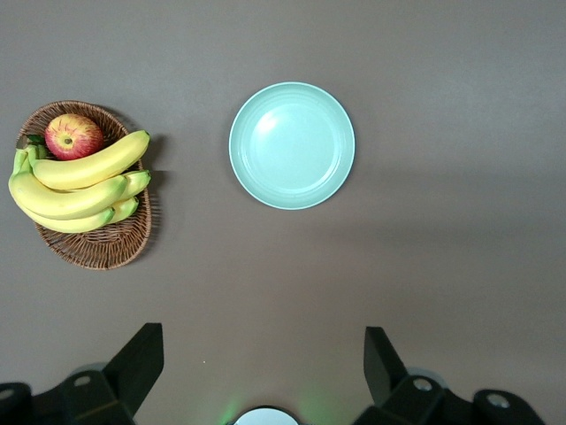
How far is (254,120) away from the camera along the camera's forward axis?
0.549 meters

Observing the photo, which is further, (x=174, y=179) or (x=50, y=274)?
(x=50, y=274)

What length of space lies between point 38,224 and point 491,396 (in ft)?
2.208

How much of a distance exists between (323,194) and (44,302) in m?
0.561

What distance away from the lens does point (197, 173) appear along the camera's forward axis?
22.74 inches

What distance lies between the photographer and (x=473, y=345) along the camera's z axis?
0.641m

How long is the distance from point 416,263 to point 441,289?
70 millimetres

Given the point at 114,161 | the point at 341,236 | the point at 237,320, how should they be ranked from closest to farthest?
the point at 114,161
the point at 341,236
the point at 237,320

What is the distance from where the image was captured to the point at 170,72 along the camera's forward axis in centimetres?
53.9

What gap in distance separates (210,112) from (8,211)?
404 mm

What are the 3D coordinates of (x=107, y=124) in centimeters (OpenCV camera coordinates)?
(-28.3, -14.6, 54.1)

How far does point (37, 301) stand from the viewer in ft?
2.111

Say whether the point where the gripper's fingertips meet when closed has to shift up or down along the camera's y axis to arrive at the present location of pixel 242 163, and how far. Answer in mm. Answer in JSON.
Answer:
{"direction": "up", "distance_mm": 148}

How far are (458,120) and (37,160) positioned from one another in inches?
25.74

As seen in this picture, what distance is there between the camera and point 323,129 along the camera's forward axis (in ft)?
1.807

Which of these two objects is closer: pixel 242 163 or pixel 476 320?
pixel 242 163

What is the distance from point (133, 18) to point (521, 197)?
0.691 meters

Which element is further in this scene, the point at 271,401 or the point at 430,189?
the point at 271,401

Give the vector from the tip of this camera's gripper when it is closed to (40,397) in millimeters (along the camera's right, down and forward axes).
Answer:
(-65, -7, -59)

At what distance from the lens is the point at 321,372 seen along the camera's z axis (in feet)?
2.182

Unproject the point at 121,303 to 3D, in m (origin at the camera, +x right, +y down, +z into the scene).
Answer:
(-0.308, 0.163, 0.640)

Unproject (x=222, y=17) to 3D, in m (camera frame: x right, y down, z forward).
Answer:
(-0.097, -0.303, 0.518)

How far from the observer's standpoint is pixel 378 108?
21.49 inches

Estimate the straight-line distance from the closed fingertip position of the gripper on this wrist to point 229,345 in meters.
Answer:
0.535

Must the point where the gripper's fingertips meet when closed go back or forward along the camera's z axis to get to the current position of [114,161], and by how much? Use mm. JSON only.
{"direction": "forward", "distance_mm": 336}

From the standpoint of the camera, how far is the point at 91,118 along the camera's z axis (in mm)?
539

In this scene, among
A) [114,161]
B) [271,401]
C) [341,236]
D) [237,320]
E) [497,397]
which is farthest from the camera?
[271,401]
